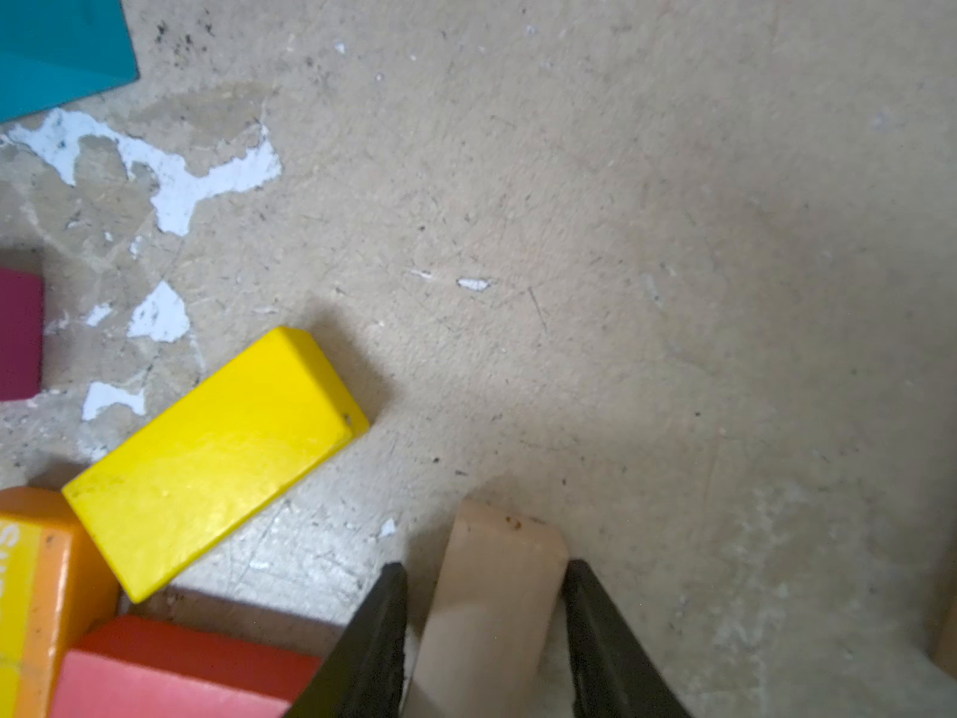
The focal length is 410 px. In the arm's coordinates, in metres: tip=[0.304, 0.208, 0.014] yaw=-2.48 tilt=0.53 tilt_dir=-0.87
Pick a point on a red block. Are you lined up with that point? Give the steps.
Red block: at (142, 669)
Spot straight below the gripper: (477, 587)
Error right in the image ~ -0.071 m
Error up in the image ~ -0.012 m
Image right, in the arm's axes = (cos(yaw), sin(yaw)) = (cos(-2.48), sin(-2.48)) = (-0.789, -0.614)
Image up, in the arm's axes = (-sin(yaw), cos(yaw)) = (0.614, -0.789)
Move = error right * image right + error up * image up = -0.071 * (-0.789, -0.614) + (-0.012) * (0.614, -0.789) = (0.049, 0.053) m
Target = tip + move = (0.304, 0.208) + (0.049, 0.053) = (0.353, 0.261) m
Length of the move = sqrt(0.049**2 + 0.053**2) = 0.072 m
Lined up (within 0.02 m)? 0.072 >= 0.02, so no
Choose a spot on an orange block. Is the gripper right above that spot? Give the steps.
Orange block: at (26, 581)
Spot straight below the gripper: (477, 587)
Error right in the image ~ -0.096 m
Error up in the image ~ 0.006 m
Image right, in the arm's axes = (cos(yaw), sin(yaw)) = (cos(-2.48), sin(-2.48)) = (-0.789, -0.614)
Image up, in the arm's axes = (-sin(yaw), cos(yaw)) = (0.614, -0.789)
Move = error right * image right + error up * image up = -0.096 * (-0.789, -0.614) + 0.006 * (0.614, -0.789) = (0.079, 0.054) m
Target = tip + move = (0.304, 0.208) + (0.079, 0.054) = (0.383, 0.262) m
Length of the move = sqrt(0.079**2 + 0.054**2) = 0.096 m
Lined up (within 0.02 m)? 0.096 >= 0.02, so no
